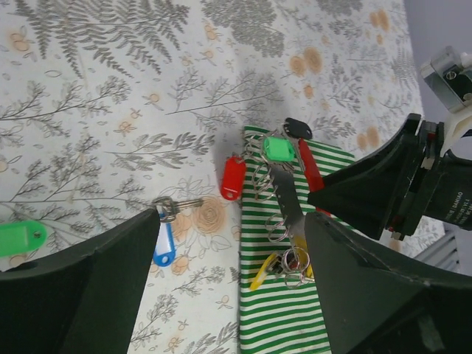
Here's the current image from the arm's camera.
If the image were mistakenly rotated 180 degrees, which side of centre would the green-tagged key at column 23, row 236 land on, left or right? Right
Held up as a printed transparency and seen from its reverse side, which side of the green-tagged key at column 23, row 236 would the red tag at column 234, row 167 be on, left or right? Left
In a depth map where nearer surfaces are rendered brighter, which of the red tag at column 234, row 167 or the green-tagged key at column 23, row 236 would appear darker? The red tag
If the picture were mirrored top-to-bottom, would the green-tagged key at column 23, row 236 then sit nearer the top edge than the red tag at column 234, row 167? Yes
